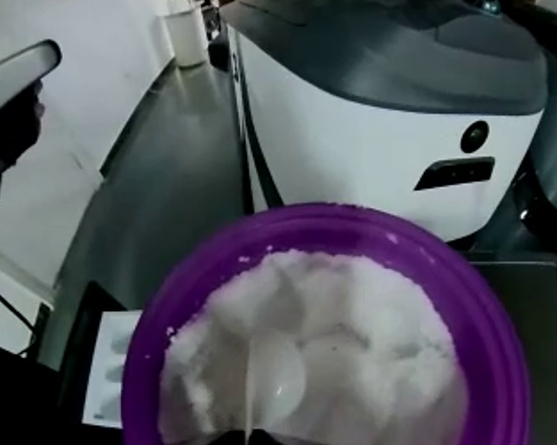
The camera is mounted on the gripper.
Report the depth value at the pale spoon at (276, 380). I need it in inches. 4.6 inches
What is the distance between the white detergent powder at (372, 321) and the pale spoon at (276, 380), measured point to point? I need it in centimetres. 6.0 centimetres
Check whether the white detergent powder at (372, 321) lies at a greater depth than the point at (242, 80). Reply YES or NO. NO
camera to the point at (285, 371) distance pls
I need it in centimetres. 12.1 centimetres
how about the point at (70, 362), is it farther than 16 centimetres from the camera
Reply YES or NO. YES
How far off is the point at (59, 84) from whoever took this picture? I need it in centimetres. 158.9 centimetres
